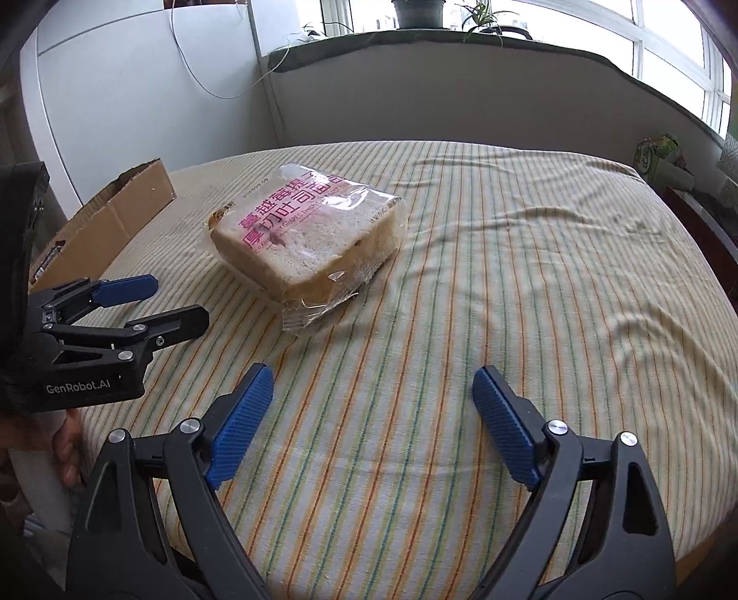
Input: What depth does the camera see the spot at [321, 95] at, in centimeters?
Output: 62.2
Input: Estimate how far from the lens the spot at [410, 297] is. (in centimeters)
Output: 14.5
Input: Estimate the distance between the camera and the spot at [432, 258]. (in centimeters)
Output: 16.4
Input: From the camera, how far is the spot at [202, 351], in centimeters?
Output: 13.3
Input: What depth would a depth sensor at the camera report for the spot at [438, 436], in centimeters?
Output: 9.6
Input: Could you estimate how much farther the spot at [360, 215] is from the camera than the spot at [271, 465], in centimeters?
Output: 5.0
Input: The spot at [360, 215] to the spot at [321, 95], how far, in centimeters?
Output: 69.4
